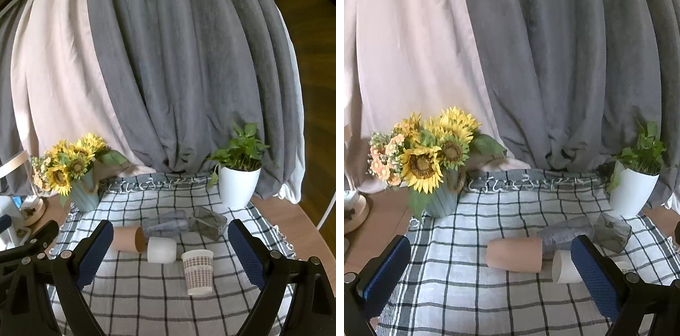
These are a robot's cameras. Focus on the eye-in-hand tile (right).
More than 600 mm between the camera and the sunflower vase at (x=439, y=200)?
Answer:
No
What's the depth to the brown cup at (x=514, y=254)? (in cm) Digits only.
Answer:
34.2
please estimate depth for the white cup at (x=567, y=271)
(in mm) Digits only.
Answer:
309
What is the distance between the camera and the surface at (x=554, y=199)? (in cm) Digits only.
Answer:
58.0
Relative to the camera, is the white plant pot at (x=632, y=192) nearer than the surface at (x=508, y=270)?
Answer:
No
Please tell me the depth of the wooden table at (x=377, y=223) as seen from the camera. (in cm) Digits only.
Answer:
46.2
